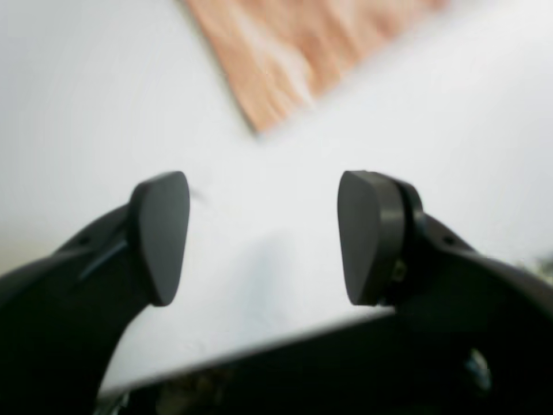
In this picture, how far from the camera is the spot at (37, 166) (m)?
Approximately 0.207 metres
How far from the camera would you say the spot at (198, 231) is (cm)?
Approximately 19.3 centimetres
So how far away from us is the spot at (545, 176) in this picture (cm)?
Approximately 16.1 centimetres
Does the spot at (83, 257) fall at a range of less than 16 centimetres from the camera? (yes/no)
Yes
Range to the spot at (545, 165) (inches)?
Approximately 6.3 inches
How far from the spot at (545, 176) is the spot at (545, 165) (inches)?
Approximately 0.2 inches
